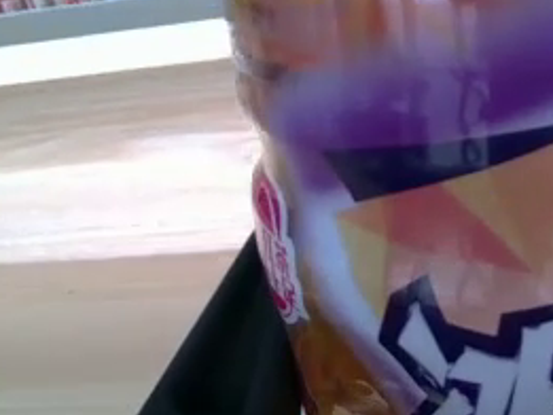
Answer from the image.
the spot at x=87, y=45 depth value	34.8 cm.
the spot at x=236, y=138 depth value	44.9 cm.
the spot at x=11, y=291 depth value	49.8 cm.
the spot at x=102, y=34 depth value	34.7 cm.
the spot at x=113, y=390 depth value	36.9 cm.
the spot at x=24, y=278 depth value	51.1 cm.
